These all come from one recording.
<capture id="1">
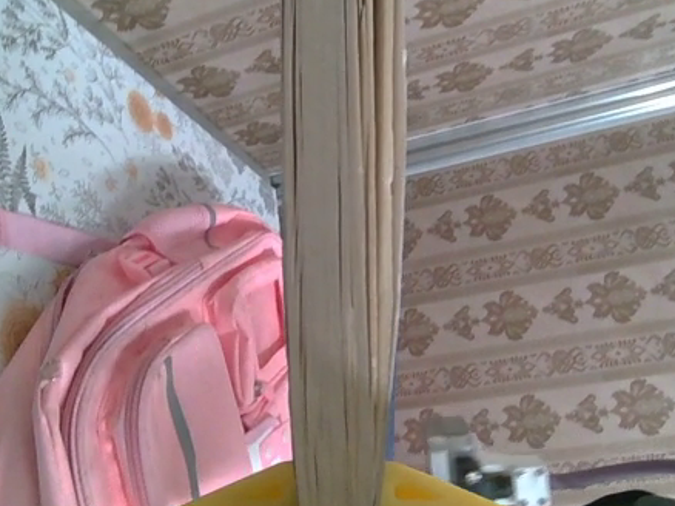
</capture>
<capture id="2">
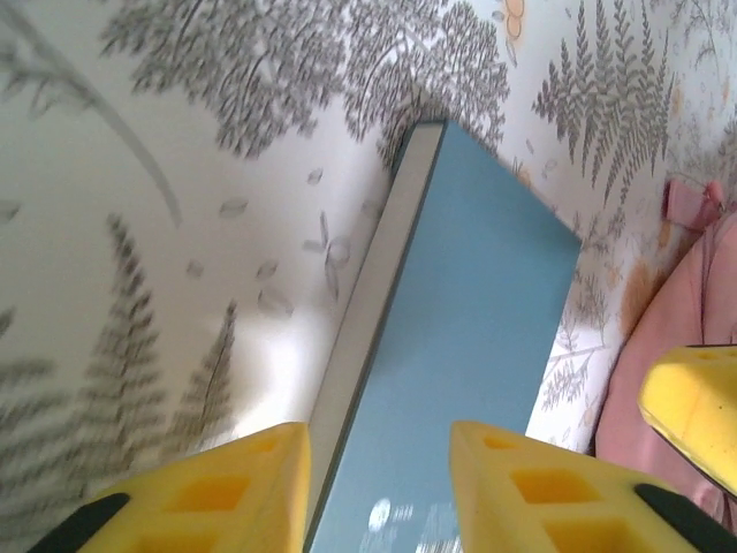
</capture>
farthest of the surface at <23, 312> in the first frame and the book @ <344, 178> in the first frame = The surface at <23, 312> in the first frame.
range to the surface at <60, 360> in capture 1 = 327 millimetres.
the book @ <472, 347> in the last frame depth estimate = 130 millimetres.
